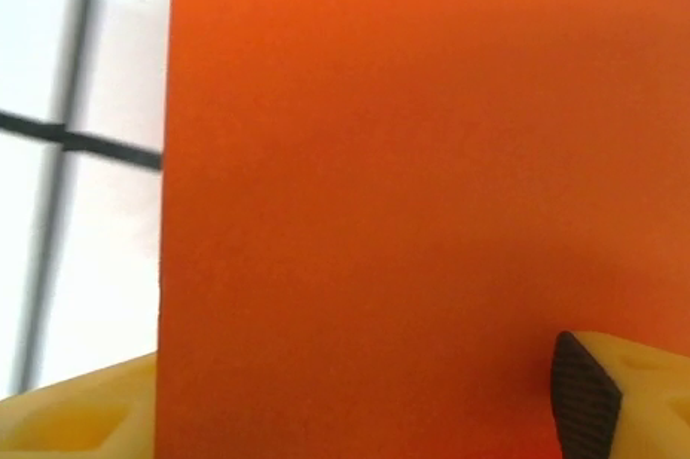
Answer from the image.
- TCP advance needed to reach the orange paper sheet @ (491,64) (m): 0.027
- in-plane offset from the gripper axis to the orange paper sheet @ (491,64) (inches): right 0.6 and up 1.6
